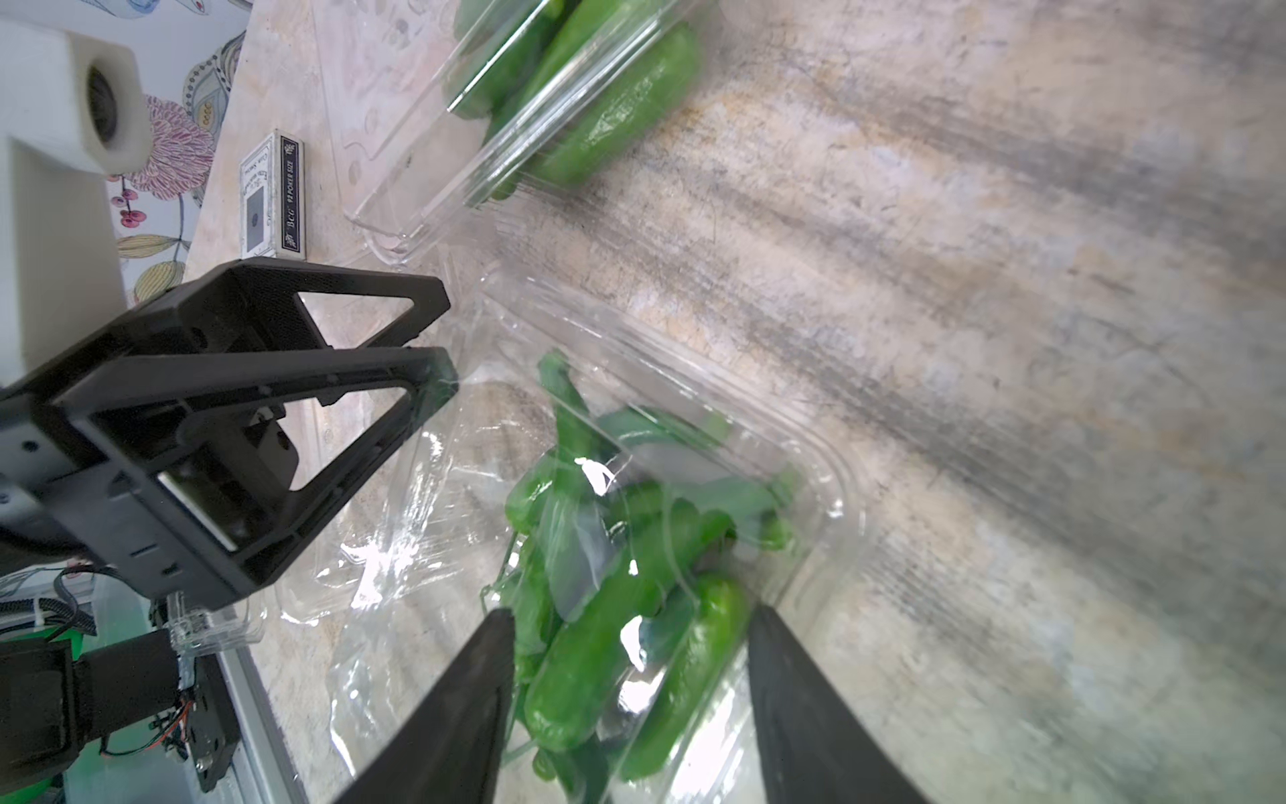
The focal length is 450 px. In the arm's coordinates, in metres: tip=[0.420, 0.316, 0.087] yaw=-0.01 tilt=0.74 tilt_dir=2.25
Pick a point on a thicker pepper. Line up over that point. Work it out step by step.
Thicker pepper: pixel (676, 693)
Where the gripper would land: (688, 595)
Error right in the picture ≈ -0.002 m
Error up in the picture ≈ -0.023 m
Picture right, in the arm's axes = (cos(yaw), sin(yaw)) = (cos(-0.01), sin(-0.01)) = (1.000, -0.010)
Picture up, in the arm's axes = (-sin(yaw), cos(yaw)) = (0.010, 1.000)
Move = error right × picture right + error up × picture up = -0.002 × (1.000, -0.010) + (-0.023) × (0.010, 1.000) = (-0.002, -0.023) m
Goal = tip + move = (0.420, 0.316) + (-0.002, -0.023) = (0.418, 0.293) m
Distance to move = √((-0.002)² + (-0.023)²) = 0.023 m
Already lined up (within 0.02 m)? 0.023 ≥ 0.02, so no
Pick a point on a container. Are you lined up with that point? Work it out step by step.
Container: pixel (453, 562)
Where the gripper would land: (688, 595)
Error right in the picture ≈ -0.149 m
Error up in the picture ≈ -0.023 m, after correcting for the viewing angle (in raw pixels, the point is above the landing spot)
Picture right, in the arm's axes = (cos(yaw), sin(yaw)) = (cos(-0.01), sin(-0.01)) = (1.000, -0.010)
Picture up, in the arm's axes = (-sin(yaw), cos(yaw)) = (0.010, 1.000)
Move = error right × picture right + error up × picture up = -0.149 × (1.000, -0.010) + (-0.023) × (0.010, 1.000) = (-0.149, -0.022) m
Goal = tip + move = (0.420, 0.316) + (-0.149, -0.022) = (0.271, 0.294) m
Distance to move = √((-0.149)² + (-0.022)²) = 0.151 m
Lined up (within 0.02 m)? 0.151 ≥ 0.02, so no
